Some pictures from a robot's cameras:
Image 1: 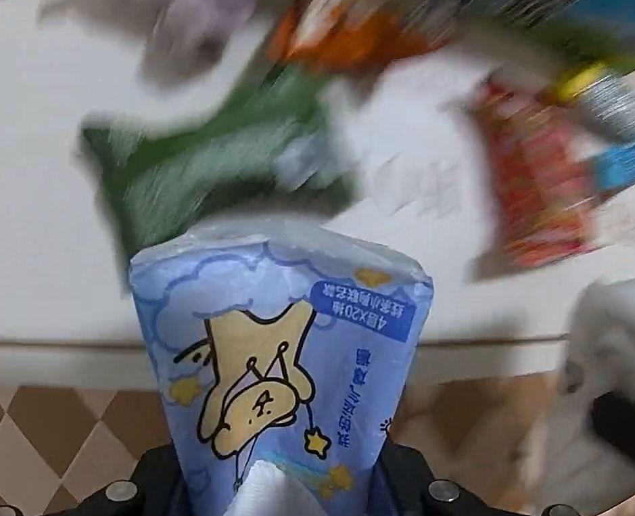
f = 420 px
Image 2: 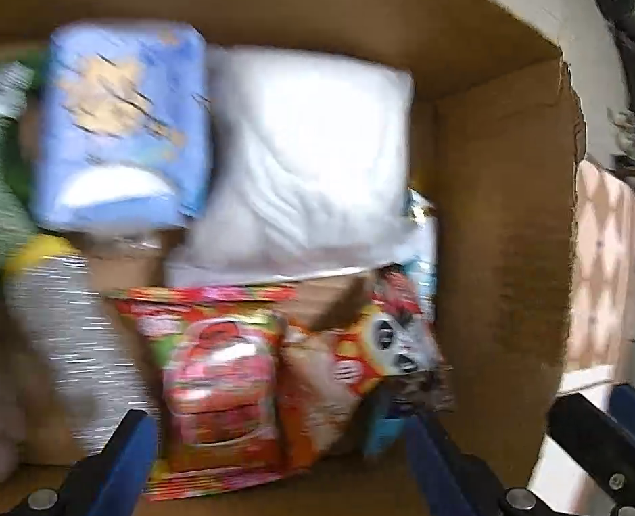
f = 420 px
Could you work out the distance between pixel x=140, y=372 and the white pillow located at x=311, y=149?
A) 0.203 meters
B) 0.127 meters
B

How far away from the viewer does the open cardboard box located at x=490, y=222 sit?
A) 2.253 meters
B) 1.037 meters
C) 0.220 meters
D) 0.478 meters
C

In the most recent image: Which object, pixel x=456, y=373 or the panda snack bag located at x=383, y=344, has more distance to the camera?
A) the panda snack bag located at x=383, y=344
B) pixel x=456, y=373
B

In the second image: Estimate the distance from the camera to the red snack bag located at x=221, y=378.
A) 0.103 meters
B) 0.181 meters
B

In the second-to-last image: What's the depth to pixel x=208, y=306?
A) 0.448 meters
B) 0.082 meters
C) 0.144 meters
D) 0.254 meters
B

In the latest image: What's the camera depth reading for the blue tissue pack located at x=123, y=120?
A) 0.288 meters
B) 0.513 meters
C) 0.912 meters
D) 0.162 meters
D

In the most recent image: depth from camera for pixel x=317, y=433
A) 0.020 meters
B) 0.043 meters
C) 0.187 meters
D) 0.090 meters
C

